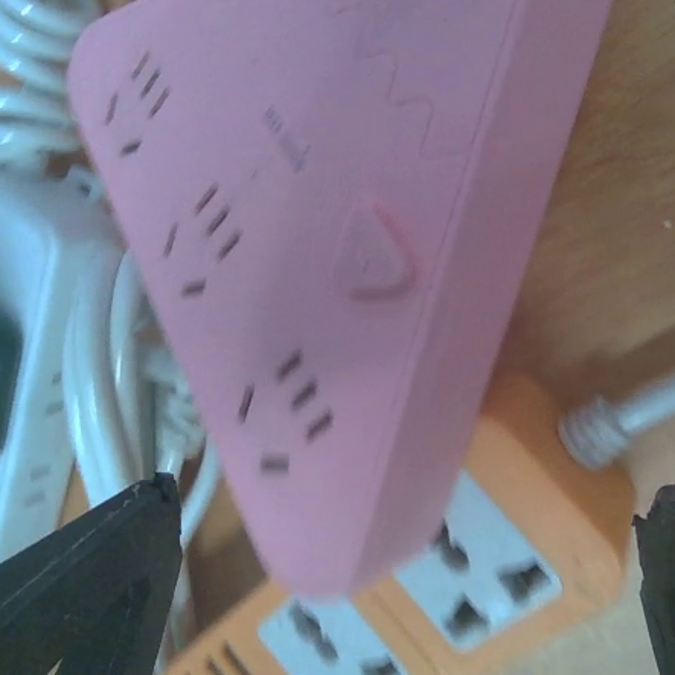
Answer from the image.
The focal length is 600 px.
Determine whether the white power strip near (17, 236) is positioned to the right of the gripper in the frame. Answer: nope
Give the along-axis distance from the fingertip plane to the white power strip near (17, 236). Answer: 96 mm.
